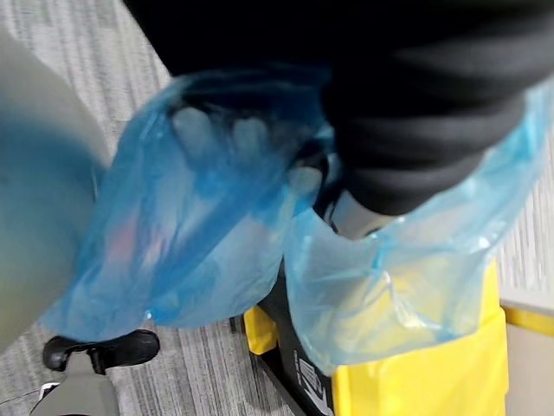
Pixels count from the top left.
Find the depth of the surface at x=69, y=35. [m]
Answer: 0.508 m
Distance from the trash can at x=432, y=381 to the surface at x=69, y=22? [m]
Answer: 0.848 m
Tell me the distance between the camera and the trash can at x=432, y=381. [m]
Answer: 0.305 m
